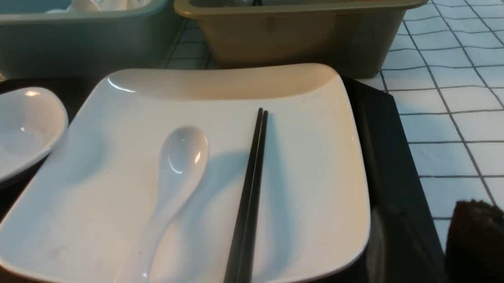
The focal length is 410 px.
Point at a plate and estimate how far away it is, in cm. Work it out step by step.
Location: (317, 162)
Endpoints: (32, 181), (365, 171)
Span in the image = √((365 − 32)² + (181 − 171)²) = 333 px
True span ≈ 24.5 cm
Depth = focal length × true span ÷ span in the image = 410 × 24.5 ÷ 333 = 30.2 cm
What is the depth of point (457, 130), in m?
0.353
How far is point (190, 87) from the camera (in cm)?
40.1
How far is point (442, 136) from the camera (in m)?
0.348
